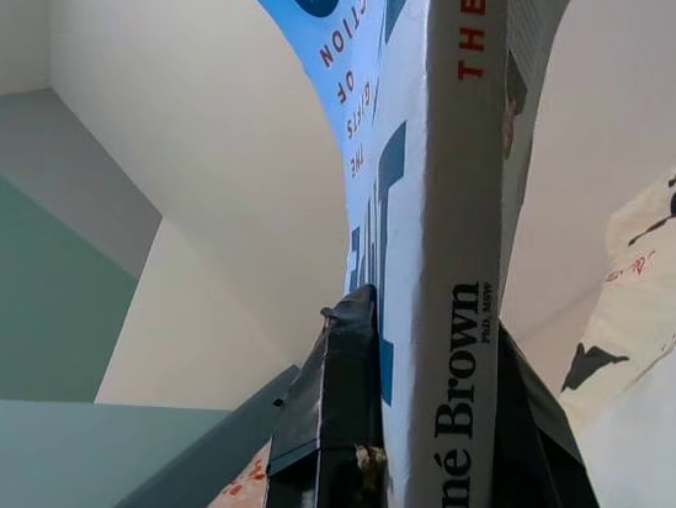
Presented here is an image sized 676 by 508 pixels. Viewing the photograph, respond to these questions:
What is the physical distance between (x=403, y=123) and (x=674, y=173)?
0.96 metres

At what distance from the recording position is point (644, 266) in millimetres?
704

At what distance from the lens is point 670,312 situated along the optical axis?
535 millimetres

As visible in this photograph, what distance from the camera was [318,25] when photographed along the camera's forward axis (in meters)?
0.16

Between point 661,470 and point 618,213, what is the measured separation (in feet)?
2.27

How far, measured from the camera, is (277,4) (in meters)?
0.18

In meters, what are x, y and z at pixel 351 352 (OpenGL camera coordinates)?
(0.002, -0.014, -0.073)

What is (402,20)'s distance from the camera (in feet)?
0.23

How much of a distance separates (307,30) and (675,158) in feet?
2.96

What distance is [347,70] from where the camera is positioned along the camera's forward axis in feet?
0.51

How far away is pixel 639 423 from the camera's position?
410mm

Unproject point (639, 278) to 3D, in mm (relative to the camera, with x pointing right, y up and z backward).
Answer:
(429, -34, -686)

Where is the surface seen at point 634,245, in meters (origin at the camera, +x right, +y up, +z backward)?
(0.498, 0.014, -0.809)

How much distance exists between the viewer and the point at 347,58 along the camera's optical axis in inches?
6.08

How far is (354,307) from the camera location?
8.3 cm
